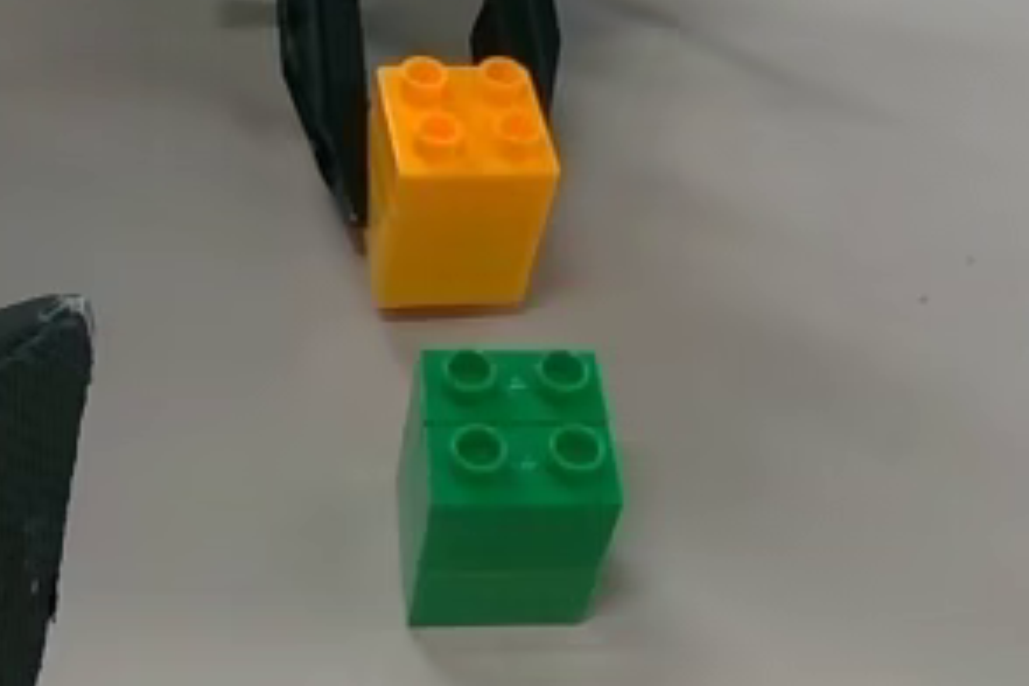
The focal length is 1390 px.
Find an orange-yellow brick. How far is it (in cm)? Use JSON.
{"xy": [467, 169], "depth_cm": 25.8}
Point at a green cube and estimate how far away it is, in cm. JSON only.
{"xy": [512, 502], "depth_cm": 21.5}
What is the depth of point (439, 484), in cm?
21.5
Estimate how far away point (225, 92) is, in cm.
32.5
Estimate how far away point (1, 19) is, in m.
0.336
